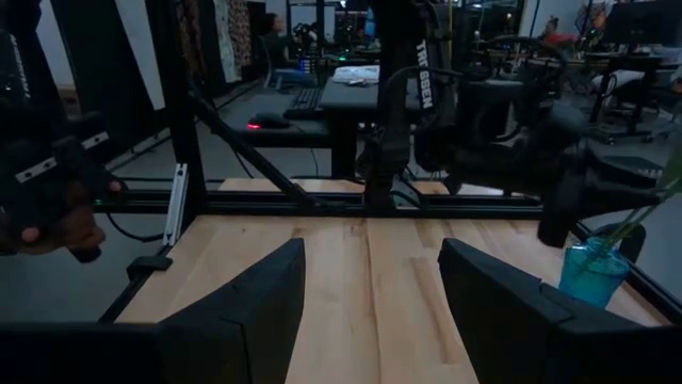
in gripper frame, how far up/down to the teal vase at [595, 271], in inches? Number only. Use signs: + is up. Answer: -7.2
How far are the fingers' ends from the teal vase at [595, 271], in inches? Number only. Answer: 17.4
